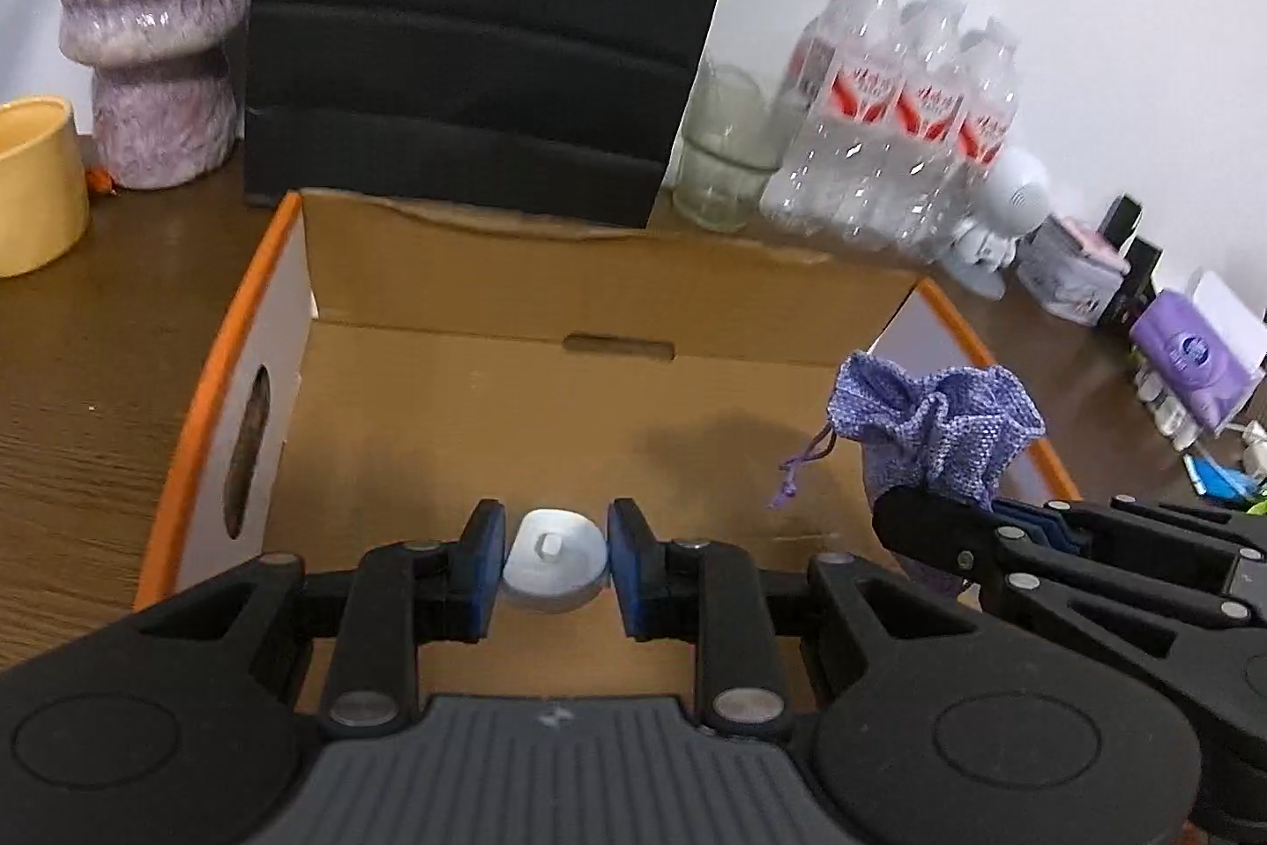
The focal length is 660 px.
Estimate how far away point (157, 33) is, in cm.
29.4
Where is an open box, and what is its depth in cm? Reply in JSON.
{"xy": [421, 258], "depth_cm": 29.4}
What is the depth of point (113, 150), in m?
0.346
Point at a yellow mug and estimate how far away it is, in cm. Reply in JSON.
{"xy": [8, 185], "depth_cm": 25.4}
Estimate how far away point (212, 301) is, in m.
0.308
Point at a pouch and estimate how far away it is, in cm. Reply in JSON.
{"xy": [940, 424], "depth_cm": 15.2}
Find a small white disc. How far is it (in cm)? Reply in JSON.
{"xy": [555, 554], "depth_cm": 12.9}
